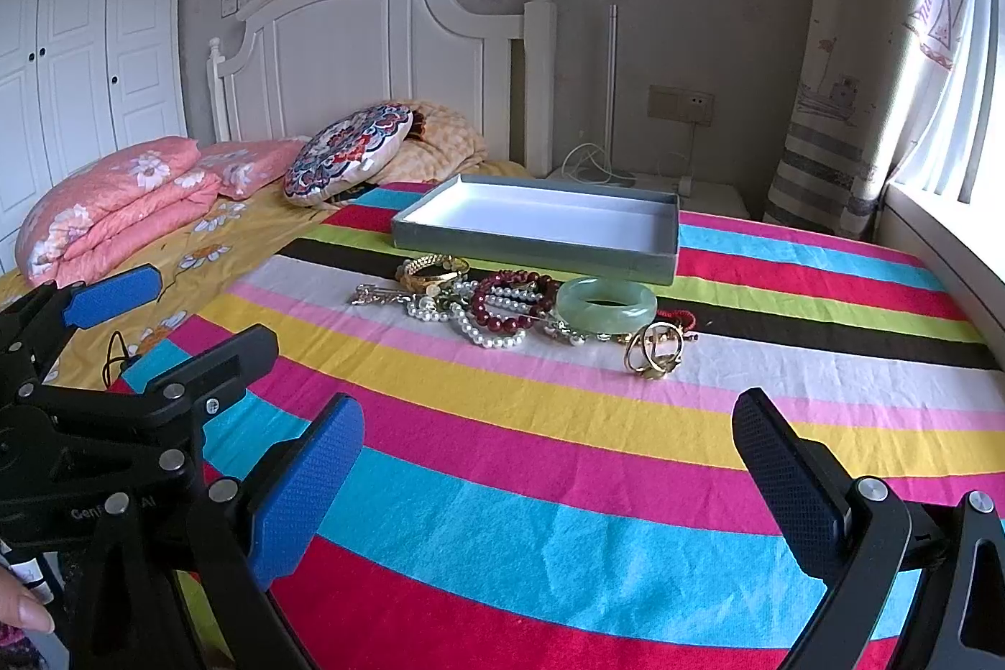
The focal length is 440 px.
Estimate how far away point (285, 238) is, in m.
0.863
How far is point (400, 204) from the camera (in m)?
0.583
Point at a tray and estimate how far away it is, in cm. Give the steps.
Position in the image: (608, 231)
Opposite edges: (408, 207), (677, 240)
Size in the image = sqrt((677 - 408)^2 + (240 - 207)^2) = 271 px
True size: about 30.9 cm
Distance = focal length * true size / size in the image = 440 * 30.9 / 271 = 50.2 cm
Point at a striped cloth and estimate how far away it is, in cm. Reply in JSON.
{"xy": [548, 539], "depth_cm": 19.2}
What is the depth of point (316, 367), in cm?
29.4
